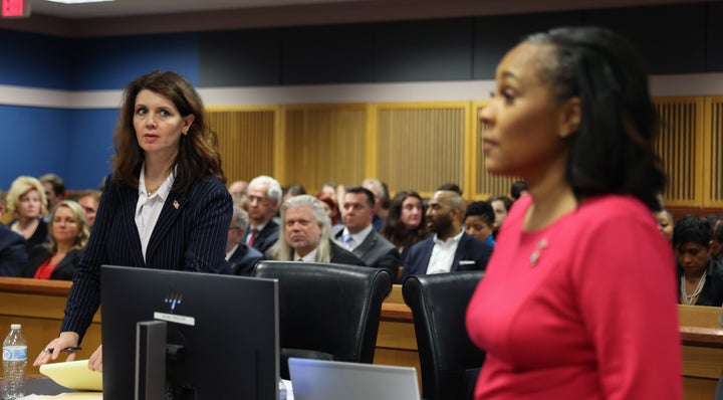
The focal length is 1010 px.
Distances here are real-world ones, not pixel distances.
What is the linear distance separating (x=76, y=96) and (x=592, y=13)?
7.25 meters

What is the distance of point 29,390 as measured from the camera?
2.87 m

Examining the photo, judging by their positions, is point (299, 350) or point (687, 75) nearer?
point (299, 350)

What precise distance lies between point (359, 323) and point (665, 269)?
1721 millimetres

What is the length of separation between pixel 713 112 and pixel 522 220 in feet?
31.4

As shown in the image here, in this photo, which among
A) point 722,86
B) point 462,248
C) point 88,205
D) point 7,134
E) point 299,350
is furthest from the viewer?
point 7,134

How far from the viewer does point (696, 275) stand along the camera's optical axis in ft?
20.0

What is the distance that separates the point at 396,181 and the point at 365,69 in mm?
1410

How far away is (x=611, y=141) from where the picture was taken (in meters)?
1.38

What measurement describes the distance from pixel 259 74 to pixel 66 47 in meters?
3.15

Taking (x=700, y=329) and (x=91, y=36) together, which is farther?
(x=91, y=36)

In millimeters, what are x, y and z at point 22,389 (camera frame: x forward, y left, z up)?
(2859, 960, -536)

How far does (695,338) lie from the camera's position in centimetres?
368

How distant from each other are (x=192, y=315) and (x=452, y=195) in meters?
5.40

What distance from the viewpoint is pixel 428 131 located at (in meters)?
11.9

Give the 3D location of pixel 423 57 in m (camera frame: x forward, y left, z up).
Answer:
(11.85, -0.73, 1.67)

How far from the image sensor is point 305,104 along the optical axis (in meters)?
12.6

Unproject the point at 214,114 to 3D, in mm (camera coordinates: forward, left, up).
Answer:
(13078, 1906, 1113)

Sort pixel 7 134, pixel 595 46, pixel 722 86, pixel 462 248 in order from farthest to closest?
pixel 7 134
pixel 722 86
pixel 462 248
pixel 595 46

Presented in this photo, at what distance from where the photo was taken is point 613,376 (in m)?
1.37

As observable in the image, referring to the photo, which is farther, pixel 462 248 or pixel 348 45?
pixel 348 45

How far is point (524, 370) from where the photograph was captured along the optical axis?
4.84 ft

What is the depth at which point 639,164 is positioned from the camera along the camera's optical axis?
4.60 feet
